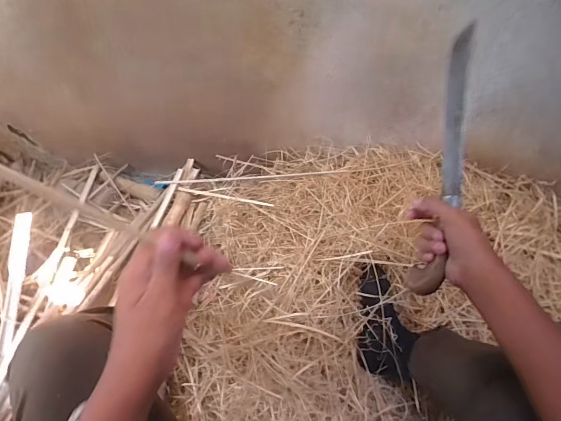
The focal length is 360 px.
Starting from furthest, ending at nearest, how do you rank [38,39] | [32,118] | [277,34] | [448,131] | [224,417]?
[32,118]
[38,39]
[277,34]
[224,417]
[448,131]

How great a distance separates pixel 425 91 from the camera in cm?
86.6

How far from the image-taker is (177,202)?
1.068m

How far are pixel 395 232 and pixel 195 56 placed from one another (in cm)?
67.0

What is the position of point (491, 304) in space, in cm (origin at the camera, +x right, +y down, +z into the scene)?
(24.3, 10.7, 41.1)

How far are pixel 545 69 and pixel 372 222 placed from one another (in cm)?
47.1

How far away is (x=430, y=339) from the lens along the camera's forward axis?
25.22 inches

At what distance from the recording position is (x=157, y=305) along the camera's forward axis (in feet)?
1.002

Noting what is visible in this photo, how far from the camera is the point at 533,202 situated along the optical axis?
36.82 inches

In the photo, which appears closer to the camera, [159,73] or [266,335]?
[266,335]

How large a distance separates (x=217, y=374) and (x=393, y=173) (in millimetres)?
659

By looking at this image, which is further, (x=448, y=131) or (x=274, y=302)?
(x=274, y=302)

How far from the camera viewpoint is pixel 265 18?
2.628 ft

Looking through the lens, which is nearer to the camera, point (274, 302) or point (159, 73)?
point (274, 302)

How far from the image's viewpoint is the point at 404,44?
78.6 centimetres

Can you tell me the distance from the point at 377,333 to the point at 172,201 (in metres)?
0.683

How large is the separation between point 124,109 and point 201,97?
9.83 inches

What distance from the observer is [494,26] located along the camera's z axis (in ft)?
2.455

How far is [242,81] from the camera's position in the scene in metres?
0.941

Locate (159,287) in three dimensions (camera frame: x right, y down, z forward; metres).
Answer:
(-0.105, 0.067, 0.311)

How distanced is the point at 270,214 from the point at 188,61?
1.477ft

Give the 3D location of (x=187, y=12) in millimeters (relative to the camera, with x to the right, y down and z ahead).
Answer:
(-215, -459, 833)

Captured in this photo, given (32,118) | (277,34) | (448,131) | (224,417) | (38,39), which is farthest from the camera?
(32,118)
